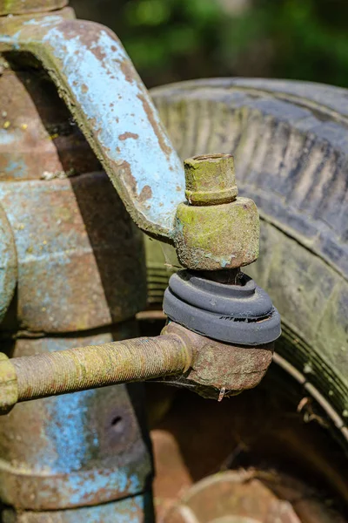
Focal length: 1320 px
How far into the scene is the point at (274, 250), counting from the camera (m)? 0.626 m
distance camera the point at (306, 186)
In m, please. 0.630 m
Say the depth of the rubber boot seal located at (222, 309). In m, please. 0.498 m
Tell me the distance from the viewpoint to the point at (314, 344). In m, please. 0.604 m
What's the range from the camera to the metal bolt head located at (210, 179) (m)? 0.499 m
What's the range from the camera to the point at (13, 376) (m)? 0.466 m
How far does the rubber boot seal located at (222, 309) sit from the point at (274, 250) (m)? 0.134 m
